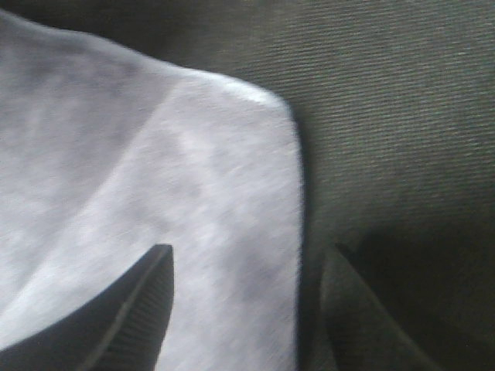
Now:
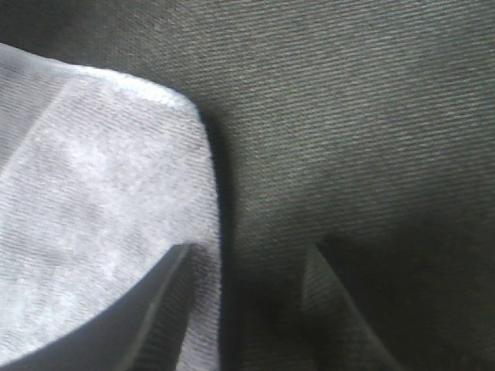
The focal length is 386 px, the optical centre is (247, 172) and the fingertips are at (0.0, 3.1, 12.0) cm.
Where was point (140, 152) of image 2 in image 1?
[238, 144]
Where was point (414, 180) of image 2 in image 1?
[478, 182]
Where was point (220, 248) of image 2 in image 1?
[301, 230]
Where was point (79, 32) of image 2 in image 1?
[187, 40]
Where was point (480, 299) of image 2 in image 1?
out of view
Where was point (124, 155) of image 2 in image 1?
[225, 146]
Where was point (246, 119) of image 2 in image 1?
[327, 120]
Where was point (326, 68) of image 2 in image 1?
[402, 78]
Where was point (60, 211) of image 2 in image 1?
[171, 188]
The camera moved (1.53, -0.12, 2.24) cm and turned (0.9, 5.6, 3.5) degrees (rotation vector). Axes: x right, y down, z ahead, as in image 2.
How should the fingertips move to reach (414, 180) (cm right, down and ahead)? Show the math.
Same point in image 1: (478, 182)
Lens distortion: small
Without the rotation = (478, 182) rotated by (-0.9, -5.6, -3.5) degrees = (430, 175)
Disparity in x = 430 - 414 = 16 px
Pixels from centre = 430 - 247 = 183 px
Depth = (focal length · move right - pixels from centre · move ahead) / disparity = (386 · 1.53 - 183 · 2.24) / 16 = (590.58 - 409.92) / 16 = 180.66 / 16 = 11.3 cm
Right of the camera = (x - centre x) · depth / focal length = (414 - 247) · 11.3 / 386 = 4.9 cm
Down from the camera = (y - centre y) · depth / focal length = (180 - 172) · 11.3 / 386 = 0.2 cm
From the fingertips = (right, down, depth) - fingertips = (4.9, 0.2, 11.3) - (0.0, 3.1, 12.0) = (4.9, -2.9, -0.7) cm
Between the fingers? no
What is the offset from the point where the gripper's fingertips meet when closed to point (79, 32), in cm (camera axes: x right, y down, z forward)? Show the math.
Same point in image 1: (187, 40)
Lens distortion: small
Without the rotation = (187, 40) rotated by (-0.9, -5.6, -3.5) degrees = (140, 49)
Disparity in x = 140 - 79 = 61 px
Pixels from centre = 140 - 247 = -107 px
Depth = (focal length · move right - pixels from centre · move ahead) / disparity = (386 · 1.53 - (-107) · 2.24) / 61 = (590.58 - (-239.68)) / 61 = 830.26 / 61 = 13.6 cm
Right of the camera = (x - centre x) · depth / focal length = (79 - 247) · 13.6 / 386 = -5.9 cm
Down from the camera = (y - centre y) · depth / focal length = (32 - 172) · 13.6 / 386 = -4.9 cm
From the fingertips = (right, down, depth) - fingertips = (-5.9, -4.9, 13.6) - (0.0, 3.1, 12.0) = (-5.9, -8.0, 1.6) cm
Between the fingers? no
